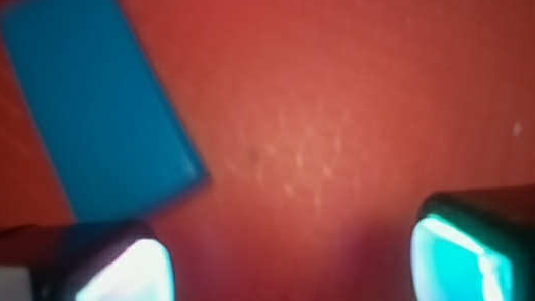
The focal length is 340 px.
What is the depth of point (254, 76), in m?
0.10
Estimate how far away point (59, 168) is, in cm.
8.9
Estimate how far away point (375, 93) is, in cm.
10.8
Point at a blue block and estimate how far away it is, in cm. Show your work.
Location: (96, 98)
Edges: (38, 127), (151, 71)
Size in pixels = sqrt((151 - 38)^2 + (127 - 71)^2) = 126 px
Real size ≈ 3.6 cm
Depth = focal length * real size / size in pixels = 340 * 3.6 / 126 = 9.7 cm
